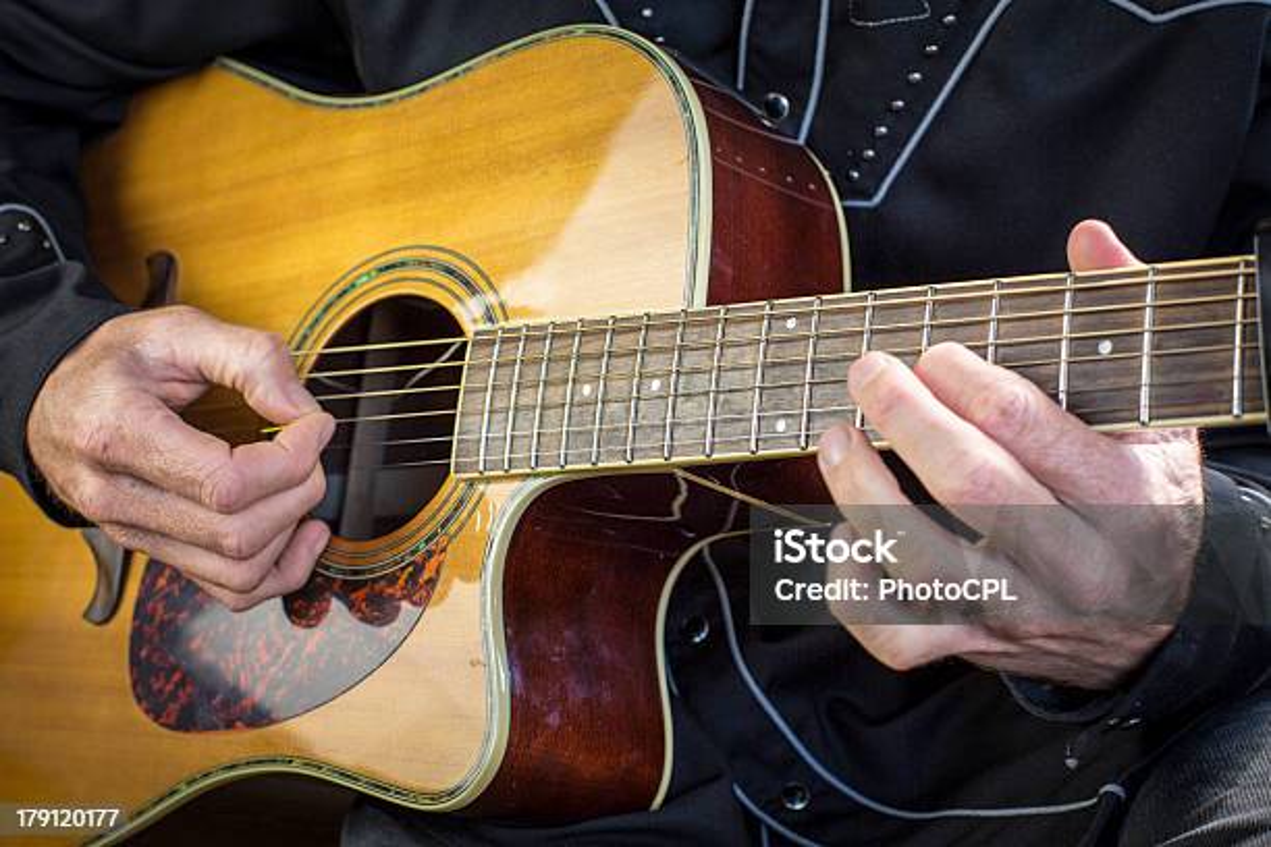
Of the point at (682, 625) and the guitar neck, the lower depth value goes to the guitar neck.
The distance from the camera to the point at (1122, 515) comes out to 67.5 centimeters.
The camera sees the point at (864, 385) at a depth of 68.2 centimeters.
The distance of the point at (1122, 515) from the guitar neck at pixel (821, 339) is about 11.7 centimeters.
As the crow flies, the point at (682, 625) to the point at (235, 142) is 31.0 centimeters.
